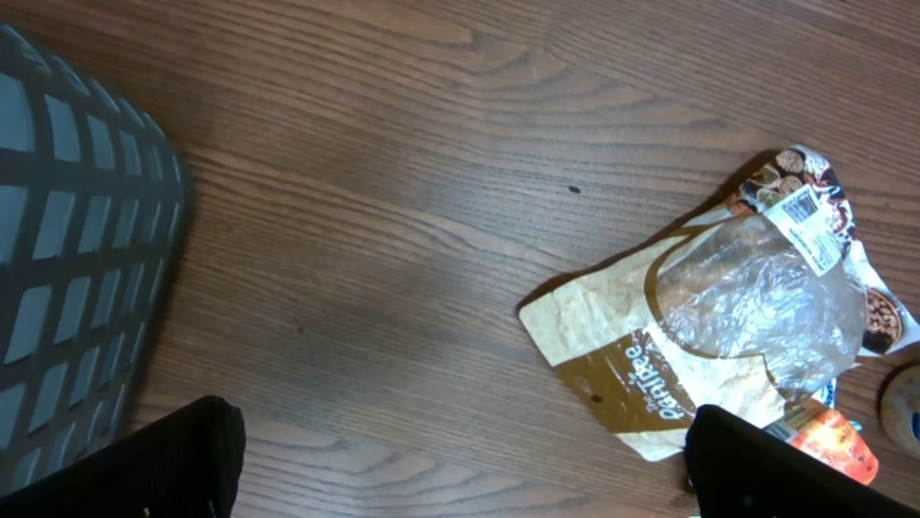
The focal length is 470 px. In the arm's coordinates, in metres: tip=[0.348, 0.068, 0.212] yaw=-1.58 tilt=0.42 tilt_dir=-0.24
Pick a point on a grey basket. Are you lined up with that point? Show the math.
Grey basket: at (94, 177)
Going straight down, the gripper lands at: (427, 293)
Offset right in the image ≈ -0.134 m
Offset up in the image ≈ 0.061 m
Image right, in the arm's axes = (cos(yaw), sin(yaw)) = (cos(-1.58), sin(-1.58)) = (-0.009, -1.000)
Image up, in the arm's axes = (-sin(yaw), cos(yaw)) = (1.000, -0.009)
Move = offset right * image right + offset up * image up = -0.134 * (-0.009, -1.000) + 0.061 * (1.000, -0.009) = (0.062, 0.133) m
Target = tip + move = (0.348, 0.068) + (0.062, 0.133) = (0.410, 0.201) m
Distance to move = sqrt(0.062^2 + 0.133^2) = 0.147 m
Lined up (within 0.02 m)? 0.147 >= 0.02, so no
